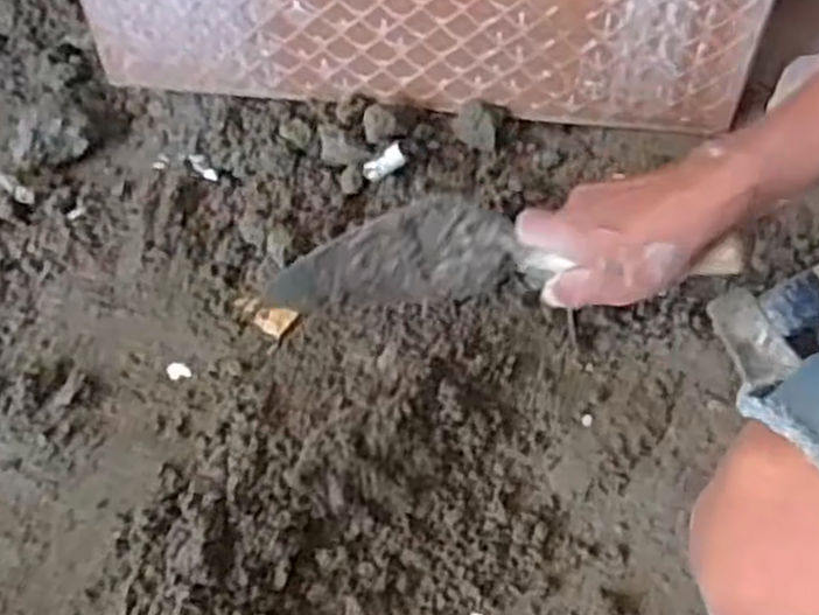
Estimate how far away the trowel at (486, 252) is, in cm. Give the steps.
Edge pixels: (267, 289), (733, 239)
Real span ≈ 29.8 cm
Apparent span = √((733 - 267)² + (289 - 239)²) = 469 px
Focal length ≈ 920 px
Distance = focal length · real span / apparent span = 920 · 29.8 / 469 = 58.5 cm
